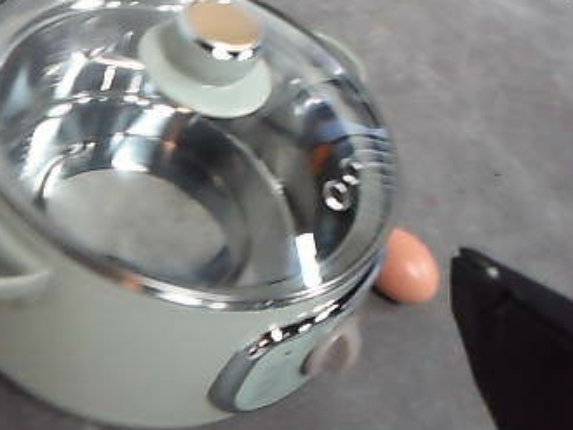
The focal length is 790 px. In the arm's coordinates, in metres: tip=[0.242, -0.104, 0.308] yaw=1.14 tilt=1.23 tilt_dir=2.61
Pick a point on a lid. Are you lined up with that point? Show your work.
Lid: at (187, 143)
Spot straight below the gripper: below the picture
Gap right in the picture ~ 0.068 m
Gap up in the picture ~ 0.311 m
Picture right, in the arm's axes = (cos(yaw), sin(yaw)) = (cos(1.14), sin(1.14)) = (0.418, 0.909)
Picture up, in the arm's axes = (-sin(yaw), cos(yaw)) = (-0.909, 0.418)
Move = gap right * picture right + gap up * picture up = 0.068 * (0.418, 0.909) + 0.311 * (-0.909, 0.418) = (-0.254, 0.192) m
New position = tip + move = (0.242, -0.104) + (-0.254, 0.192) = (-0.012, 0.088) m
Distance to move = sqrt((-0.254)**2 + 0.192**2) = 0.318 m
Lined up (within 0.02 m)? 0.318 >= 0.02, so no
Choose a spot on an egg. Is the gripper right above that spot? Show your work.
Egg: at (408, 279)
Spot straight below the gripper: below the picture
Gap right in the picture ~ 0.230 m
Gap up in the picture ~ 0.249 m
Picture right, in the arm's axes = (cos(yaw), sin(yaw)) = (cos(1.14), sin(1.14)) = (0.418, 0.909)
Picture up, in the arm's axes = (-sin(yaw), cos(yaw)) = (-0.909, 0.418)
Move = gap right * picture right + gap up * picture up = 0.230 * (0.418, 0.909) + 0.249 * (-0.909, 0.418) = (-0.130, 0.313) m
New position = tip + move = (0.242, -0.104) + (-0.130, 0.313) = (0.112, 0.209) m
Distance to move = sqrt((-0.130)**2 + 0.313**2) = 0.339 m
Lined up (within 0.02 m)? 0.339 >= 0.02, so no
